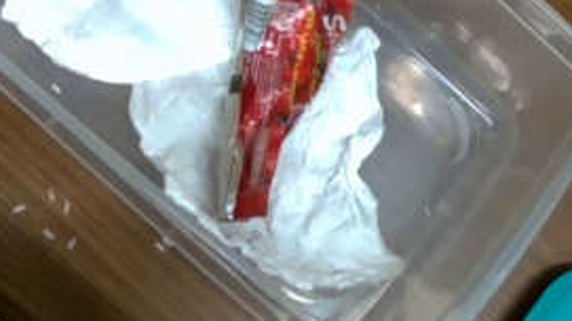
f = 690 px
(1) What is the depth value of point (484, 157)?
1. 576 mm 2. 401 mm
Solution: 2
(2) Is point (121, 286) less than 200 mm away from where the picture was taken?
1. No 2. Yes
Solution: 1
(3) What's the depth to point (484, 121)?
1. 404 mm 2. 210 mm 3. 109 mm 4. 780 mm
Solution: 1
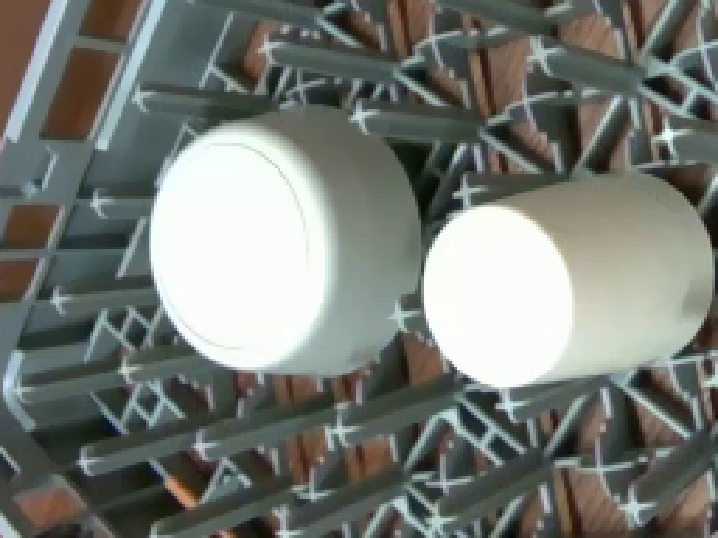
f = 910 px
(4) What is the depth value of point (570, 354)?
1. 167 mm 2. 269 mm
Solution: 2
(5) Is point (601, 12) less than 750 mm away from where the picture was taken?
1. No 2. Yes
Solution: 2
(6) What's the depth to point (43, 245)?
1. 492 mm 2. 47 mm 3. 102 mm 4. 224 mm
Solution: 1
